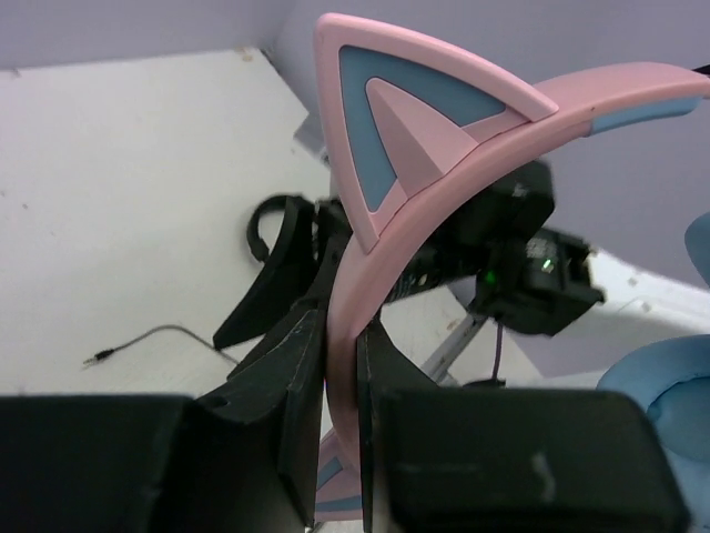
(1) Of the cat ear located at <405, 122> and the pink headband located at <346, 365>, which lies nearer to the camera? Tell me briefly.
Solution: The cat ear is closer to the camera.
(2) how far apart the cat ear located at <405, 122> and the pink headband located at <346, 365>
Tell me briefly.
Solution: Around 7.0 cm, point to point.
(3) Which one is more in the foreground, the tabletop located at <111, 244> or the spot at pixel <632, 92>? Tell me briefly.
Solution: Looks like the spot at pixel <632, 92>.
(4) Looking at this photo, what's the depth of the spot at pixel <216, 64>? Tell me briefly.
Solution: Estimated at 80.7 cm.
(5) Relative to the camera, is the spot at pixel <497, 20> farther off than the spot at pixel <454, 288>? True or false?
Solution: False
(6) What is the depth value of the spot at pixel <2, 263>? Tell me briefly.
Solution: I'd estimate 47.9 cm.
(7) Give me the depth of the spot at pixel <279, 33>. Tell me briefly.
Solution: Somewhere near 90.3 cm.
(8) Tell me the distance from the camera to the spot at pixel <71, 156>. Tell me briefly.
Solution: It's 57.8 cm away.
